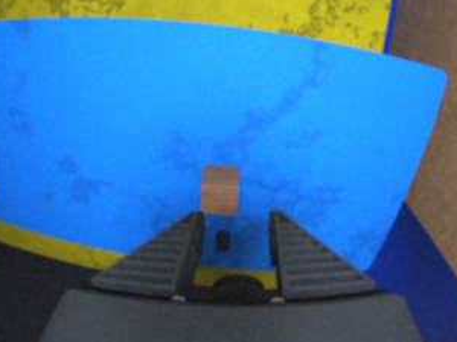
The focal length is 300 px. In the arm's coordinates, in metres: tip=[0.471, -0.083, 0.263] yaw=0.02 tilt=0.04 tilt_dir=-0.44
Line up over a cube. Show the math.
Cube: pixel (220, 190)
Going straight down, the gripper lands at: (238, 108)
Gap right in the image ≈ -0.023 m
Gap up in the image ≈ -0.080 m
Image right, in the arm's axes = (cos(yaw), sin(yaw)) = (cos(0.02), sin(0.02)) = (1.000, 0.020)
Image up, in the arm's axes = (-sin(yaw), cos(yaw)) = (-0.020, 1.000)
Move = gap right × image right + gap up × image up = -0.023 × (1.000, 0.020) + (-0.080) × (-0.020, 1.000) = (-0.021, -0.080) m
Goal = tip + move = (0.471, -0.083) + (-0.021, -0.080) = (0.450, -0.163) m
Length of the move = √((-0.021)² + (-0.080)²) = 0.083 m
Already lined up (within 0.02 m)? 0.083 ≥ 0.02, so no
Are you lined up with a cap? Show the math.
Cap: pixel (223, 240)
Going straight down, the gripper lands at: (238, 108)
Gap right in the image ≈ -0.026 m
Gap up in the image ≈ -0.173 m
Image right, in the arm's axes = (cos(yaw), sin(yaw)) = (cos(0.02), sin(0.02)) = (1.000, 0.020)
Image up, in the arm's axes = (-sin(yaw), cos(yaw)) = (-0.020, 1.000)
Move = gap right × image right + gap up × image up = -0.026 × (1.000, 0.020) + (-0.173) × (-0.020, 1.000) = (-0.023, -0.174) m
Goal = tip + move = (0.471, -0.083) + (-0.023, -0.174) = (0.448, -0.257) m
Length of the move = √((-0.023)² + (-0.174)²) = 0.176 m
Lined up (within 0.02 m)? 0.176 ≥ 0.02, so no
